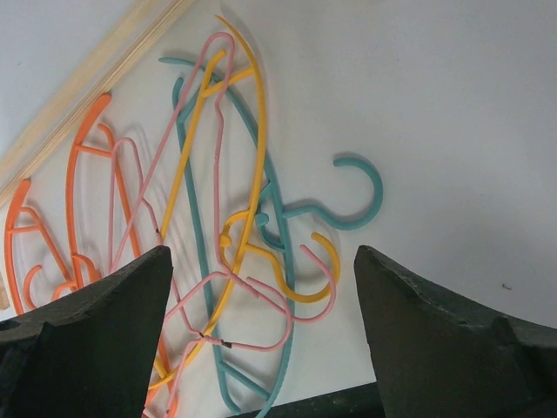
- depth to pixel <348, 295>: 30.5 cm
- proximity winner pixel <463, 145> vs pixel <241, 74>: pixel <463, 145>
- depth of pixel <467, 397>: 6.9 cm
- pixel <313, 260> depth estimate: 31.8 cm
